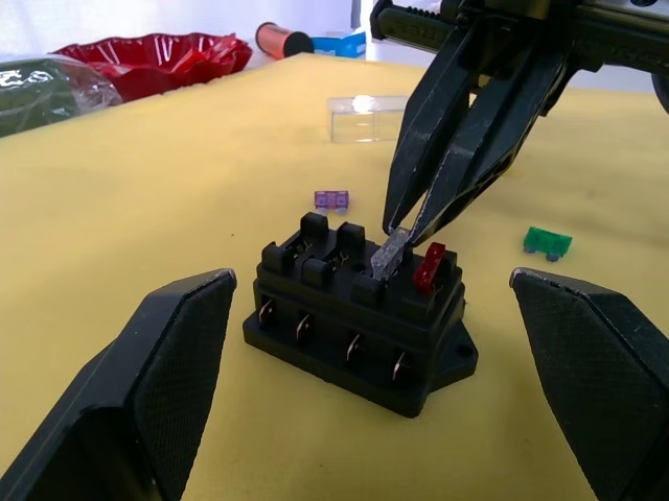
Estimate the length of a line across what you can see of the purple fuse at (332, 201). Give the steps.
True span: about 1.8 cm
Edges: (315, 201), (348, 201)
Span in pixels = 348 - 315 = 33 px
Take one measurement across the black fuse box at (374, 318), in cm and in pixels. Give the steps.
True span: about 7.7 cm
Edges: (254, 284), (475, 347)
Span in pixels = sqrt((475 - 254)^2 + (347 - 284)^2) = 230 px
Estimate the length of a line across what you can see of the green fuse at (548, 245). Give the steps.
True span: about 1.9 cm
Edges: (524, 239), (567, 250)
Span in pixels = sqrt((567 - 524)^2 + (250 - 239)^2) = 44 px
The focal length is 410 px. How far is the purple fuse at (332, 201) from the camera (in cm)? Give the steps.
Distance = focal length * true span / span in pixels = 410 * 1.8 / 33 = 22.4 cm
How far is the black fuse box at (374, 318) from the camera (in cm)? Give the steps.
Distance = focal length * true span / span in pixels = 410 * 7.7 / 230 = 13.7 cm
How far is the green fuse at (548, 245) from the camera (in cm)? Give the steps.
Distance = focal length * true span / span in pixels = 410 * 1.9 / 44 = 17.7 cm
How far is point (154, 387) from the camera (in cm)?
6.1
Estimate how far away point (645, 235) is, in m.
0.200
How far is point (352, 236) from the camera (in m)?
0.141
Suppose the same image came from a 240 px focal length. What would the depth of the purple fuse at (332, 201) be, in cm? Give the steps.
Distance = focal length * true span / span in pixels = 240 * 1.8 / 33 = 13.1 cm
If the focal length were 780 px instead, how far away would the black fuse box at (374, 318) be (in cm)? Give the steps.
Distance = focal length * true span / span in pixels = 780 * 7.7 / 230 = 26.1 cm
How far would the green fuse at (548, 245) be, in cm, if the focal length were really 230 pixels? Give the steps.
Distance = focal length * true span / span in pixels = 230 * 1.9 / 44 = 9.9 cm
